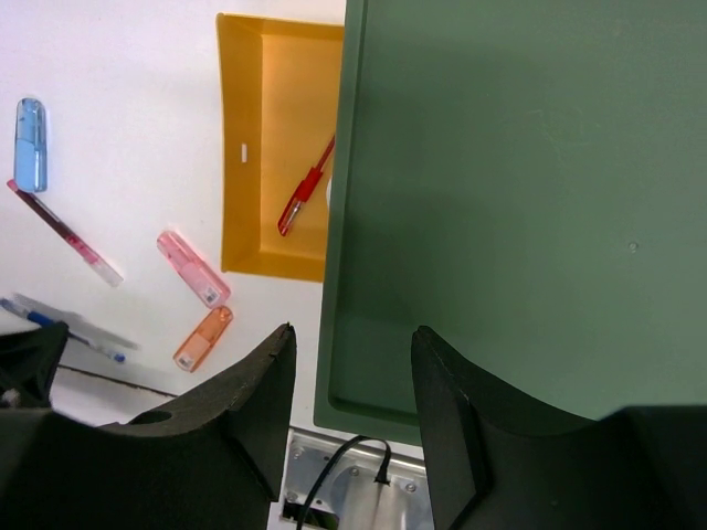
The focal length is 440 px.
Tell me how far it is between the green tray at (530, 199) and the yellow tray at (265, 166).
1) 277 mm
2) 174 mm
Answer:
1) 277 mm
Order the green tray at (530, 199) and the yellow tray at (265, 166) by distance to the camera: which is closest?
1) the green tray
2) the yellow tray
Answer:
1) the green tray
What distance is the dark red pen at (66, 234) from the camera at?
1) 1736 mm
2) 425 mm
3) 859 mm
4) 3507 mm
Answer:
2) 425 mm
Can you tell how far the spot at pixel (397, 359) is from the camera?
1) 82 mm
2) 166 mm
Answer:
2) 166 mm
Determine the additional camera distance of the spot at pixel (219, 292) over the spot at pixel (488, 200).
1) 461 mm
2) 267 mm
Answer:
2) 267 mm
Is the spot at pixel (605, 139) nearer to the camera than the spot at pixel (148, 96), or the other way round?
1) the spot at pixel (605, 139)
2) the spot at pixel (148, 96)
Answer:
1) the spot at pixel (605, 139)
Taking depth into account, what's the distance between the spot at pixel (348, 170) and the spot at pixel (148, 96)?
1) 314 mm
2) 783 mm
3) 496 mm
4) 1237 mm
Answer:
1) 314 mm
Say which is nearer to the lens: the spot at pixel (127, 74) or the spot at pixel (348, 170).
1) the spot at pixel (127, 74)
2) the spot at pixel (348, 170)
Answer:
2) the spot at pixel (348, 170)
